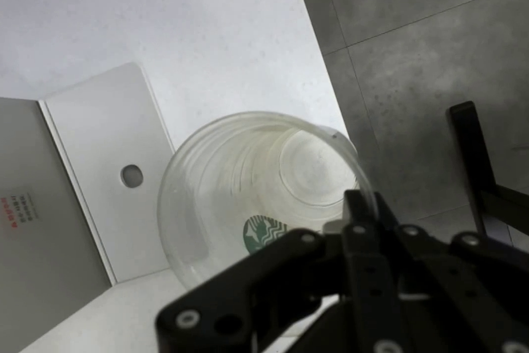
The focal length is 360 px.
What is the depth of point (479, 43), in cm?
111.0
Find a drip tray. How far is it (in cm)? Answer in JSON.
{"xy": [98, 134], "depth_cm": 31.3}
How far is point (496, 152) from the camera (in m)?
1.145
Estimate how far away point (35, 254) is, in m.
0.263
